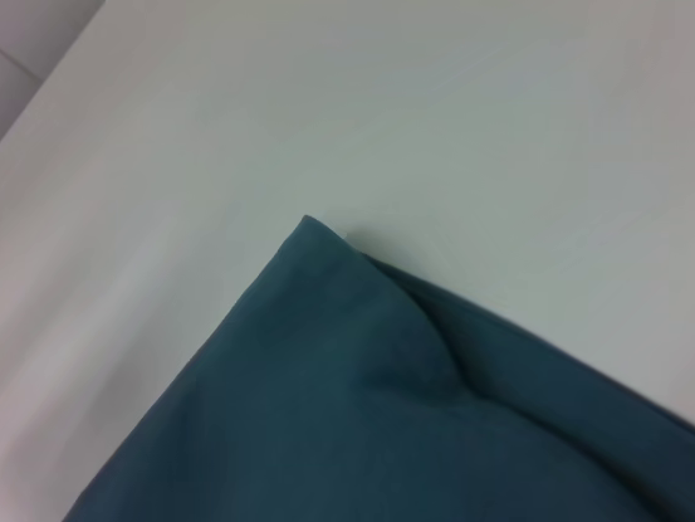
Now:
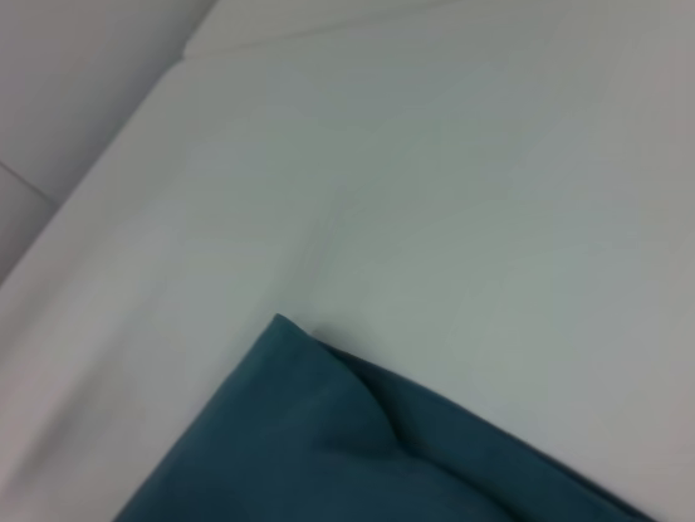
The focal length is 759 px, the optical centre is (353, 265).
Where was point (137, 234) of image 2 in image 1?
[134, 118]
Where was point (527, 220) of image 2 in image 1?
[627, 111]
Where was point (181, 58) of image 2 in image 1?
out of view
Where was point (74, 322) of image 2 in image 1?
[66, 216]
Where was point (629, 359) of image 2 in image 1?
out of view
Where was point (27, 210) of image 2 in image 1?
[9, 88]
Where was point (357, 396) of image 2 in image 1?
[410, 322]
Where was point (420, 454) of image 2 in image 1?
[492, 396]
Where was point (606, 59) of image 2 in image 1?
out of view
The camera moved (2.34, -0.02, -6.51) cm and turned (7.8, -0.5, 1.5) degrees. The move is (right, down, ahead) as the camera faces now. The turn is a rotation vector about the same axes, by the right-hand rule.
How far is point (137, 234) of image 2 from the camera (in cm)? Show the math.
Same point in image 1: (134, 118)
Lens distortion: small
Corrected for the turn = (134, 118) rotated by (-7.8, 0.5, -1.5) degrees = (142, 229)
Shift in x = 142 - 137 = 5 px, too small to triangulate
Estimated depth: about 65.9 cm
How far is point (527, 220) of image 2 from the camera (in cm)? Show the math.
Same point in image 1: (627, 111)
Lens distortion: small
Corrected for the turn = (627, 111) rotated by (-7.8, 0.5, -1.5) degrees = (627, 209)
Shift in x = 627 - 527 = 100 px
Pixels from centre = 627 - 353 = 274 px
Depth = (focal length * move right - pixels from centre * move ahead) / shift = (759 * 2.34 - 274 * (-6.51)) / 100 = (1776.06 - (-1783.74)) / 100 = 3559.8 / 100 = 35.6 cm
